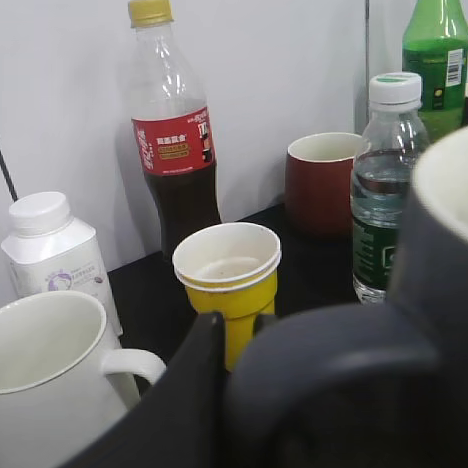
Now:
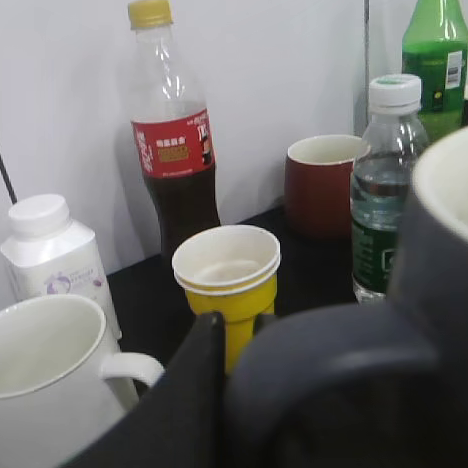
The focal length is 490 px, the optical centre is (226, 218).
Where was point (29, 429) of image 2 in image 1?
[30, 424]
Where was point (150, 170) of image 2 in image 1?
[151, 168]
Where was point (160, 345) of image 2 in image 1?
[161, 342]
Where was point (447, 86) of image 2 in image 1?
[447, 84]
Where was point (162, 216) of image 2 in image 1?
[163, 213]
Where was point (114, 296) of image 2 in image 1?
[115, 293]
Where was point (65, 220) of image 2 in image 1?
[66, 217]
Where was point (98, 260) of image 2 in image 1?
[99, 257]
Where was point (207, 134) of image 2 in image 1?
[207, 132]
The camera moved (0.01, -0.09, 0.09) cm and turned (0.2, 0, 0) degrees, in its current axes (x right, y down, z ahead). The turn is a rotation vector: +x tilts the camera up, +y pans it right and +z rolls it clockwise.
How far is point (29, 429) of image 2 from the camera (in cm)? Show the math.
In image 1: (30, 424)
Lens distortion: small
With the camera's turn undone = (30, 424) rotated by (-0.2, 0, 0) degrees = (30, 426)
Disparity in y = 426 - 429 = -3 px, too small to triangulate
Depth ~ 23.3 cm
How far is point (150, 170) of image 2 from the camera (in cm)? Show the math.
In image 1: (151, 168)
Lens distortion: small
With the camera's turn undone = (151, 168) rotated by (-0.2, 0, 0) degrees = (151, 170)
Disparity in x = 151 - 150 = 1 px, too small to triangulate
Depth ~ 37.1 cm
